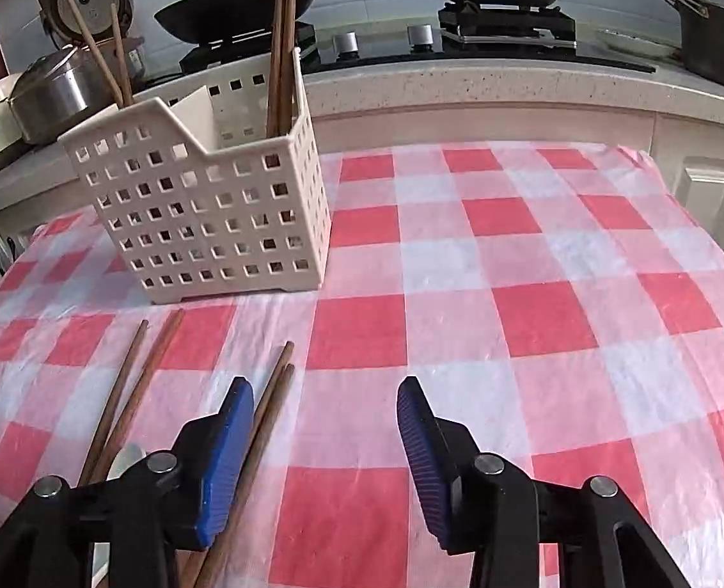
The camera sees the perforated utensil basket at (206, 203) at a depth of 8.6 inches.
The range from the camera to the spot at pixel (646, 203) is 11.8 inches.
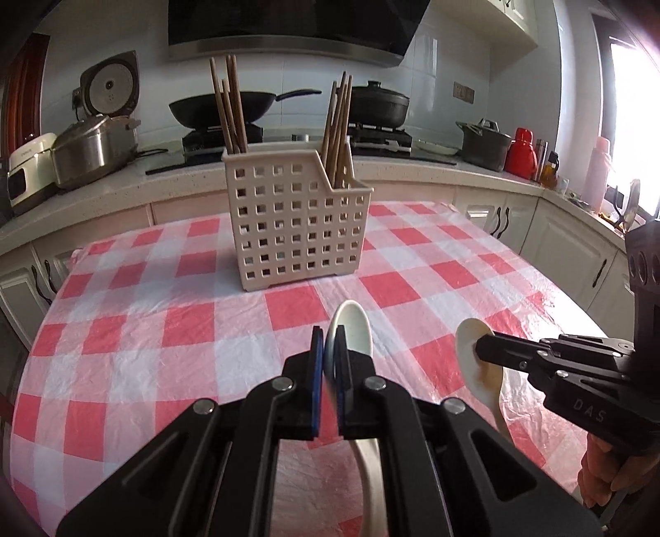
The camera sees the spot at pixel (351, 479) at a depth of 4.9 inches.
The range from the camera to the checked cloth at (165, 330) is 8.5 inches.
